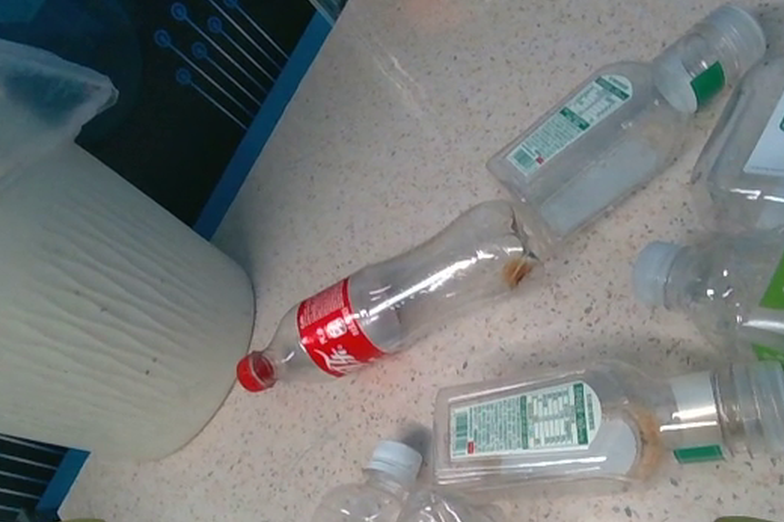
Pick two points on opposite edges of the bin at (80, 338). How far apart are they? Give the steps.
Real span ≈ 29.8 cm
Edges: (84, 68), (84, 448)
Span in pixels = 448 − 68 = 380 px
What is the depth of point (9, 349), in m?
0.39
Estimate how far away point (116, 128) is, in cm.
63.5
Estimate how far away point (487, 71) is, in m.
0.50
